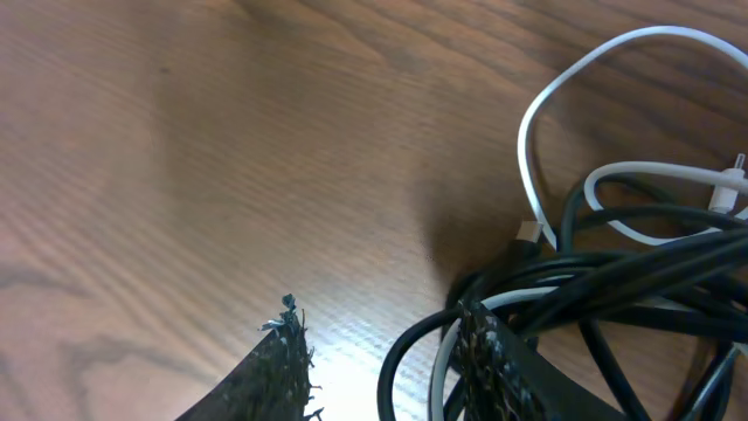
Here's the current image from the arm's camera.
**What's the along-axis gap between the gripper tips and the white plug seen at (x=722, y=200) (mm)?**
Approx. 70 mm.

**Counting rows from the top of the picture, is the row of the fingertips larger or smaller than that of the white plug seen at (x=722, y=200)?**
The row number is larger for the fingertips.

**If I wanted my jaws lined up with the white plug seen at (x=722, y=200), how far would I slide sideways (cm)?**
Maybe 14.3 cm to the right.

